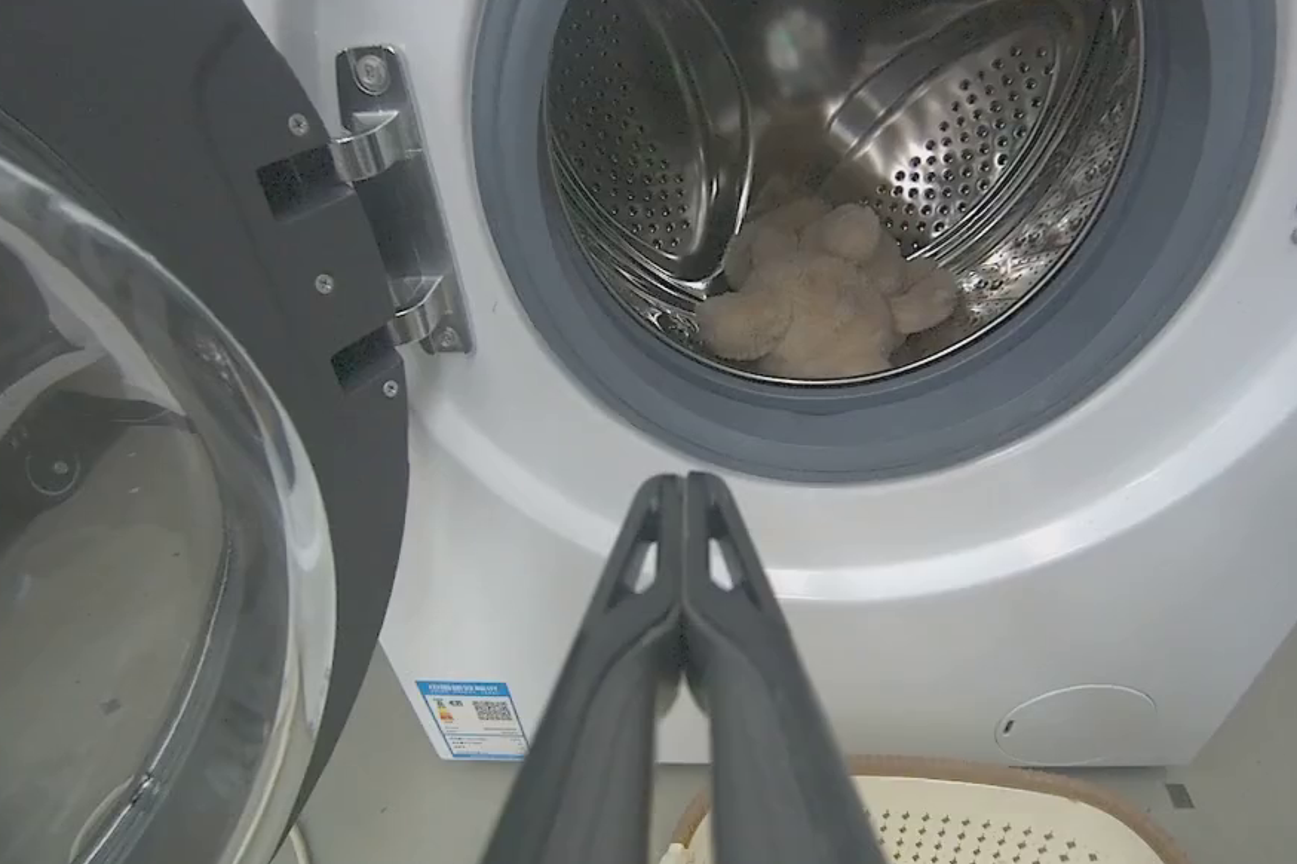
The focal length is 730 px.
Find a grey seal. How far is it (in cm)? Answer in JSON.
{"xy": [862, 440], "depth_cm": 40.9}
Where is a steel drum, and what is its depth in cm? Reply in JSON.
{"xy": [937, 128], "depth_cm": 64.6}
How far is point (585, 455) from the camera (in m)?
0.416
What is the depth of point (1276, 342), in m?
0.348
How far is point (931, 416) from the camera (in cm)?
40.8
